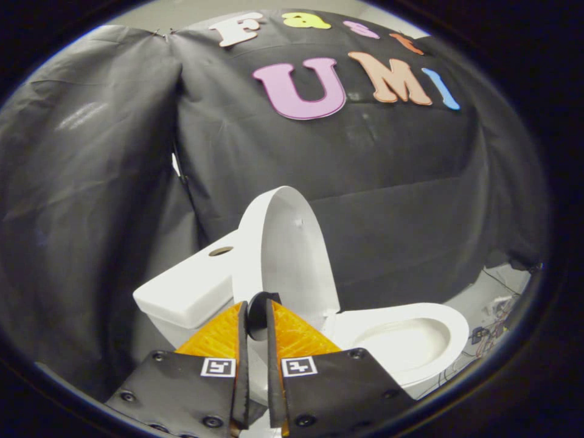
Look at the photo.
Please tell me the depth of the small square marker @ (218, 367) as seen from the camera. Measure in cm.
About 5.2 centimeters

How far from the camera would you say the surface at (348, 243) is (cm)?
About 68.6 centimeters

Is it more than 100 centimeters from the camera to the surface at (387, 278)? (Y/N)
N

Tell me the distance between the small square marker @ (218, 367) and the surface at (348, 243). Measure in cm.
About 67.5 centimeters

